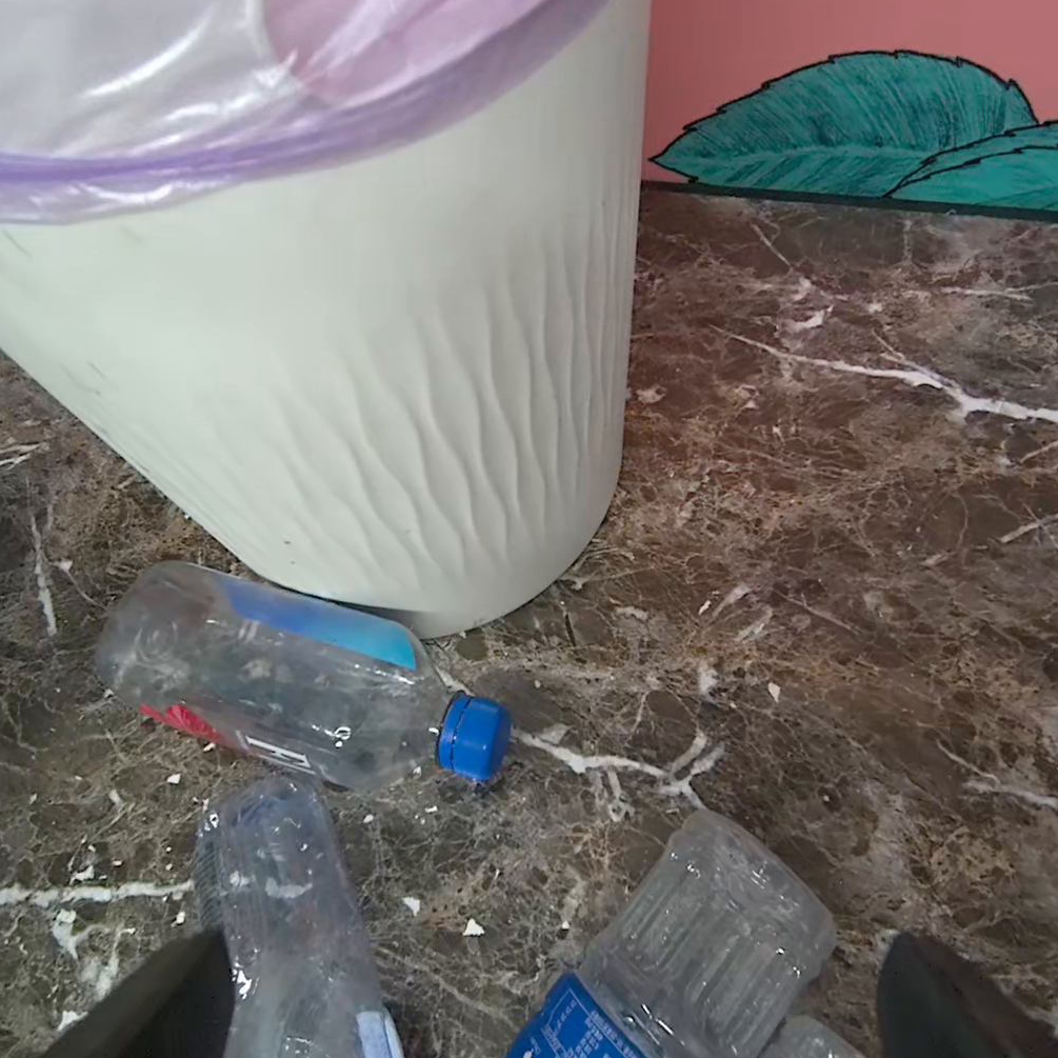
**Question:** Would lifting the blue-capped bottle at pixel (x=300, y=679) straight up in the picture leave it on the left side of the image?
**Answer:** Yes.

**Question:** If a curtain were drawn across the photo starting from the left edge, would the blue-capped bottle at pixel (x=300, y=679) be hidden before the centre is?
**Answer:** Yes.

